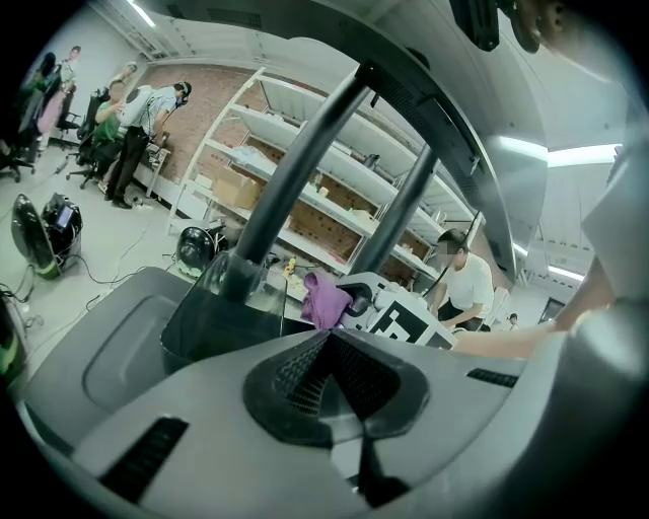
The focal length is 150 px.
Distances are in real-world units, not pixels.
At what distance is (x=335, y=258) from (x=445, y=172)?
7.305 feet

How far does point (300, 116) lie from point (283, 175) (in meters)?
2.036

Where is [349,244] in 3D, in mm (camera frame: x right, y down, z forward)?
(293, -146, 2017)

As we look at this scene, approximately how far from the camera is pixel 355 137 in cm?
142.2

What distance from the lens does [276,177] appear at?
0.194 meters

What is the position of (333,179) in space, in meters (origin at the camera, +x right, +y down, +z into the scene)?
(0.073, -0.954, 1.810)

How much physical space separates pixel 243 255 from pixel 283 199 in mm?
100

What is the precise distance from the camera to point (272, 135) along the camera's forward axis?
1.372 m

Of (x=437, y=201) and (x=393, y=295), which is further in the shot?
(x=437, y=201)

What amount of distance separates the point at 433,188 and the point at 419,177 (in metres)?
1.694

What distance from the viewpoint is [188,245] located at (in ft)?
2.678

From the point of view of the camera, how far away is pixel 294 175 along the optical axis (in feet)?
0.640

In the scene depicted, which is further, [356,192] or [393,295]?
[356,192]

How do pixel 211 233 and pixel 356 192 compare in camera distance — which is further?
pixel 356 192

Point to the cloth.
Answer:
[326,301]

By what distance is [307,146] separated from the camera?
7.32 inches

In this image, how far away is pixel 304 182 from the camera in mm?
213

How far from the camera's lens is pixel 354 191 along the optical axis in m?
1.830
